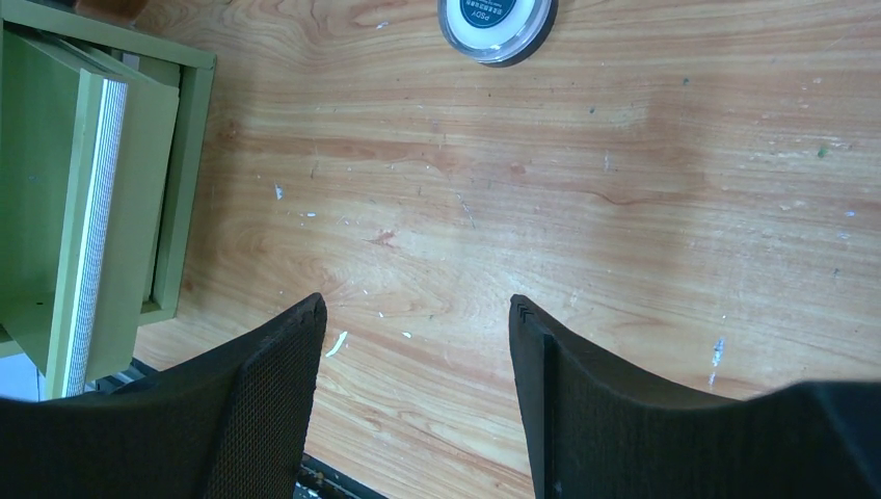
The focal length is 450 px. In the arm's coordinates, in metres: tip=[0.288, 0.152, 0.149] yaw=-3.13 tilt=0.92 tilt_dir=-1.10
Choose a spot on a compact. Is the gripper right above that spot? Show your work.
Compact: pixel (497, 30)
Going straight down, the gripper lands at: (543, 265)
Gap right in the image ~ -0.019 m
Gap up in the image ~ 0.130 m
Image right, in the arm's axes = (cos(yaw), sin(yaw)) = (cos(-3.13), sin(-3.13)) = (-1.000, -0.012)
Image up, in the arm's axes = (-sin(yaw), cos(yaw)) = (0.012, -1.000)
Move = gap right * image right + gap up * image up = -0.019 * (-1.000, -0.012) + 0.130 * (0.012, -1.000) = (0.021, -0.130) m
Target = tip + move = (0.288, 0.152) + (0.021, -0.130) = (0.309, 0.022) m
Distance to move = sqrt(0.021**2 + (-0.130)**2) = 0.132 m
Lined up (within 0.02 m)? 0.132 >= 0.02, so no
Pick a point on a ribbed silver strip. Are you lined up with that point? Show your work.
Ribbed silver strip: pixel (111, 111)
Going straight down, the gripper lands at: (543, 265)
Gap right in the image ~ -0.225 m
Gap up in the image ~ 0.092 m
Image right, in the arm's axes = (cos(yaw), sin(yaw)) = (cos(-3.13), sin(-3.13)) = (-1.000, -0.012)
Image up, in the arm's axes = (-sin(yaw), cos(yaw)) = (0.012, -1.000)
Move = gap right * image right + gap up * image up = -0.225 * (-1.000, -0.012) + 0.092 * (0.012, -1.000) = (0.226, -0.089) m
Target = tip + move = (0.288, 0.152) + (0.226, -0.089) = (0.514, 0.063) m
Distance to move = sqrt(0.226**2 + (-0.089)**2) = 0.243 m
Lined up (within 0.02 m)? 0.243 >= 0.02, so no
